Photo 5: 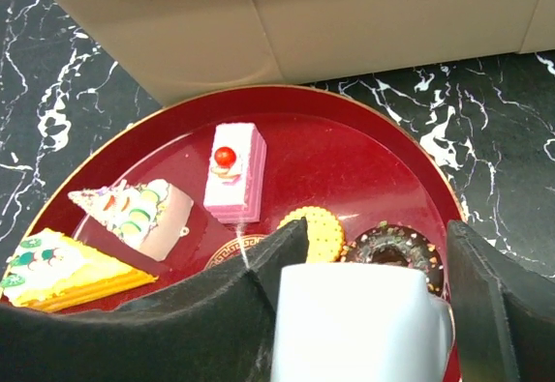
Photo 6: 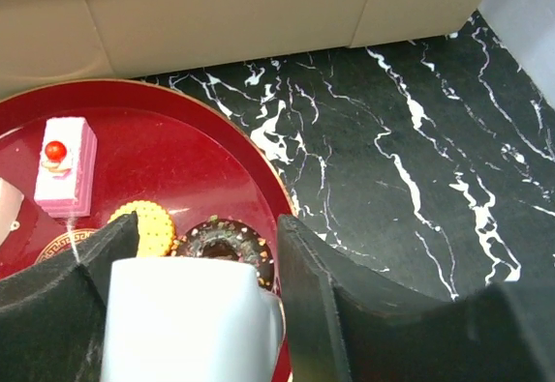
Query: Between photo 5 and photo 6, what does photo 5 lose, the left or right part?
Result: Right
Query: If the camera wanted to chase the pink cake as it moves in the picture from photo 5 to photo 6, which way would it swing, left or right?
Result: Left
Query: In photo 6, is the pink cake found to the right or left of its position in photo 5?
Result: Left
